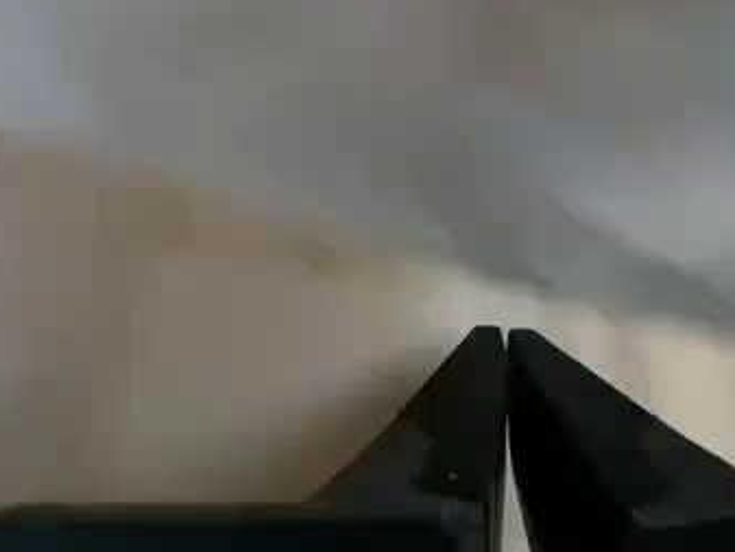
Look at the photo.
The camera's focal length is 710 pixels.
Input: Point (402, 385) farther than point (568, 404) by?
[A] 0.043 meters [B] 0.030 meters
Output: B
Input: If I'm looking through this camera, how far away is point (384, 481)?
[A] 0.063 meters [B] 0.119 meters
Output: A
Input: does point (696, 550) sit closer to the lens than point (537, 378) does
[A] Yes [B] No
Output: A
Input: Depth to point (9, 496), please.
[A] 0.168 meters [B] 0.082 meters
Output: B
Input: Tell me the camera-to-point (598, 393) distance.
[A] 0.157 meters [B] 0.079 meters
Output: B
